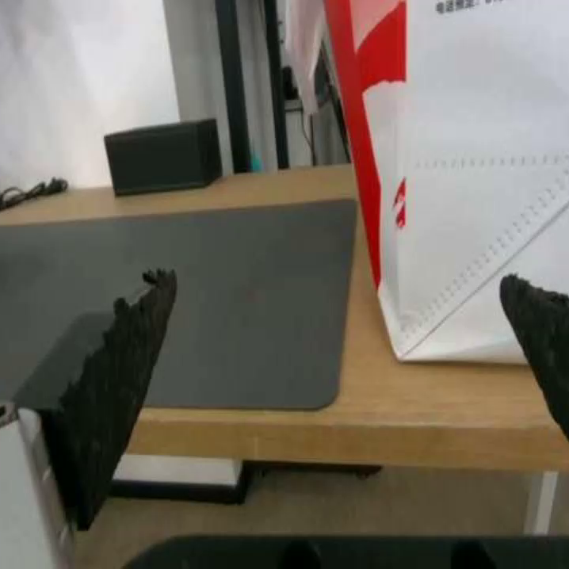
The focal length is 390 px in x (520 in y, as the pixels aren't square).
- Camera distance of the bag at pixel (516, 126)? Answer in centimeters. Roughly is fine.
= 20
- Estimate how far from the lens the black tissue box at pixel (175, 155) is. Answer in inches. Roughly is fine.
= 31
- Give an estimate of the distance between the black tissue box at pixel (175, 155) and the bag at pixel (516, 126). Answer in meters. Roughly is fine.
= 0.70
